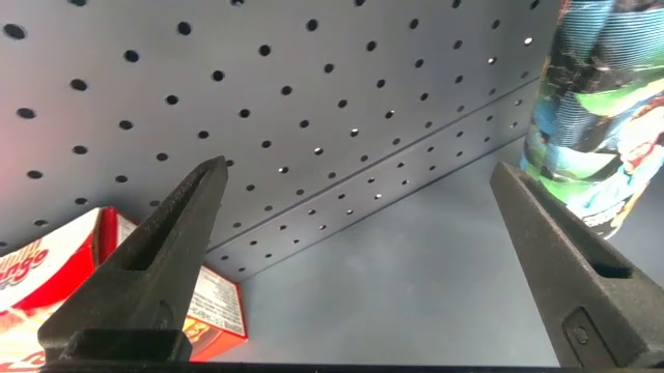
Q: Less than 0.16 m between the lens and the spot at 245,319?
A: no
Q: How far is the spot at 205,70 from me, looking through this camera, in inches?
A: Around 6.1 in.
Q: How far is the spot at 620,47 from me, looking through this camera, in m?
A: Maybe 0.120 m.
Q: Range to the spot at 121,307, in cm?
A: The camera is 7.0 cm from the spot at 121,307.
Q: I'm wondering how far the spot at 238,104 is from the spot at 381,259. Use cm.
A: Somewhere around 15.8 cm.
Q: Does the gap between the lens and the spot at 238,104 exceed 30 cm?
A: no
